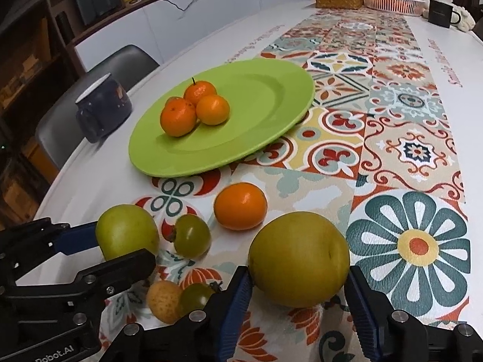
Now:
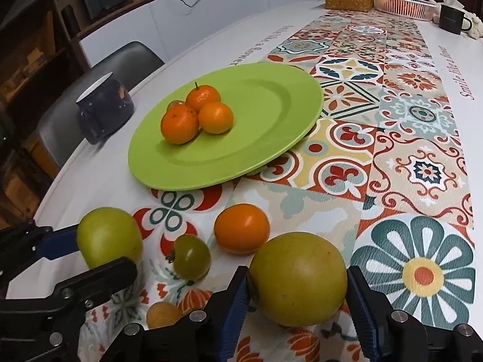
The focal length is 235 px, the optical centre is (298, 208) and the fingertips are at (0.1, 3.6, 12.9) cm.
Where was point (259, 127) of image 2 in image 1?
[254, 117]
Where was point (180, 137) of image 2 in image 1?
[179, 129]
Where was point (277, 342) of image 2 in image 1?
[278, 314]
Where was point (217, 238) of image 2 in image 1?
[217, 218]
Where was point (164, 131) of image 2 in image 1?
[163, 124]
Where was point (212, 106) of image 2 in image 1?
[209, 99]
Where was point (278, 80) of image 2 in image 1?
[272, 73]
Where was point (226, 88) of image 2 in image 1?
[221, 83]
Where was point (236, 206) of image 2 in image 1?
[233, 185]
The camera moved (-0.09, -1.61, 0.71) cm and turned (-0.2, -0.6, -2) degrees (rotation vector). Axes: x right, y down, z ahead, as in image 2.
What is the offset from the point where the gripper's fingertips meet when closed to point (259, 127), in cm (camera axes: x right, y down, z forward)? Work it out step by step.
Same point in image 1: (254, 117)
Lens distortion: too large to triangulate
Estimated depth ≈ 21.4 cm
Right of the camera ≈ -3.7 cm
Down from the camera ≈ -7.8 cm
From the fingertips = (right, down, depth) − fingertips = (-3.7, -7.8, 21.4) − (0.1, 3.6, 12.9) = (-3.8, -11.4, 8.5) cm
Between the fingers? no
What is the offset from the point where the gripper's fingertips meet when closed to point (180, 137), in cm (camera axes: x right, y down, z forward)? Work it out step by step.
Same point in image 1: (179, 129)
Lens distortion: too large to triangulate
Estimated depth ≈ 20.0 cm
Right of the camera ≈ -11.4 cm
Down from the camera ≈ -6.9 cm
From the fingertips = (right, down, depth) − fingertips = (-11.4, -6.9, 20.0) − (0.1, 3.6, 12.9) = (-11.5, -10.5, 7.1) cm
Between the fingers? no
